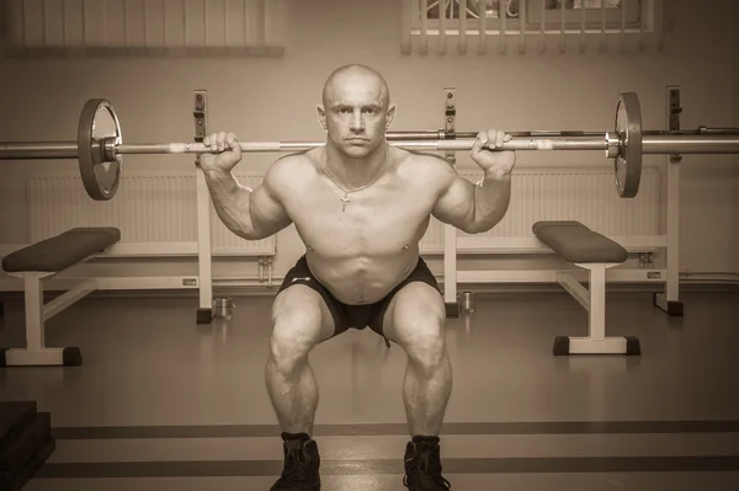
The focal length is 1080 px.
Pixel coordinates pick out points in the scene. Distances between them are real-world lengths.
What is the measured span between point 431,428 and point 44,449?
1.30 m

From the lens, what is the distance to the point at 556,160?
6082 mm

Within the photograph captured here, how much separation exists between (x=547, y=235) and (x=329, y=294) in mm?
2484

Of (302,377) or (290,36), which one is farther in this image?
(290,36)

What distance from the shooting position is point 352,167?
9.34 ft

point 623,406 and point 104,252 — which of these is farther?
point 104,252

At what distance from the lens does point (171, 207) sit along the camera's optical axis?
19.9 feet

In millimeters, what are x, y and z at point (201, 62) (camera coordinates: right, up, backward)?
(-947, 1034, -6070)

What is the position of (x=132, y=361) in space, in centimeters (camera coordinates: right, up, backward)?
(-103, -50, -469)

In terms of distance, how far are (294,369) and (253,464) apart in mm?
673

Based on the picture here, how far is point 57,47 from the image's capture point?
19.5ft

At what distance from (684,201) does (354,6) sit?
86.2 inches

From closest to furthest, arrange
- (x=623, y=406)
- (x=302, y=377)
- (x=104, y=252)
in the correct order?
(x=302, y=377)
(x=623, y=406)
(x=104, y=252)

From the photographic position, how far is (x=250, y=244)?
19.8ft

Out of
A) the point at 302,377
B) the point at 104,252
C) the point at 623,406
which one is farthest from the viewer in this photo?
the point at 104,252

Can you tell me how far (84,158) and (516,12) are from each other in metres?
3.52

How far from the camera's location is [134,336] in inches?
205

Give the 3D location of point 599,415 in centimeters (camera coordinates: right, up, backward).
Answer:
(81, -60, -379)

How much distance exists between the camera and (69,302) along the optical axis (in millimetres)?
5105

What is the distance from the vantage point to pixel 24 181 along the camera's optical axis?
610cm

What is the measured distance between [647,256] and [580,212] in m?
0.49

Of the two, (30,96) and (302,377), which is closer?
(302,377)

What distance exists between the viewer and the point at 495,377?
14.3ft
